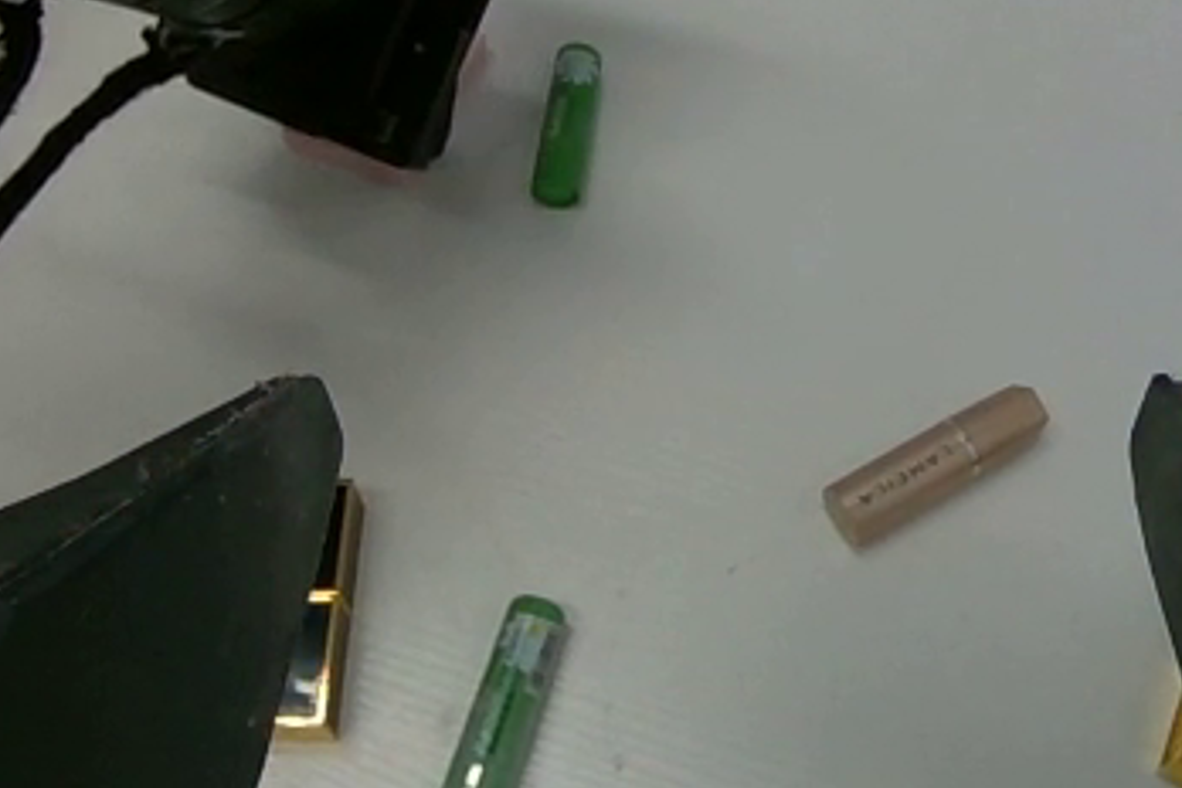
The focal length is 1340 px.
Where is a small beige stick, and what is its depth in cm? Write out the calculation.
Position in the image: (935, 467)
Opposite edges: (833, 525), (1040, 401)
Size in pixels = sqrt((1040 - 833)^2 + (525 - 401)^2) = 241 px
Physical size: about 8.3 cm
Distance from the camera = focal length * physical size / size in pixels = 1340 * 8.3 / 241 = 46.1 cm
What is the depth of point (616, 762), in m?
0.392
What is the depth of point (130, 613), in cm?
10.1
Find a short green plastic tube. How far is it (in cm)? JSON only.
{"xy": [500, 714], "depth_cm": 38.3}
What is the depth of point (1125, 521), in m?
0.443
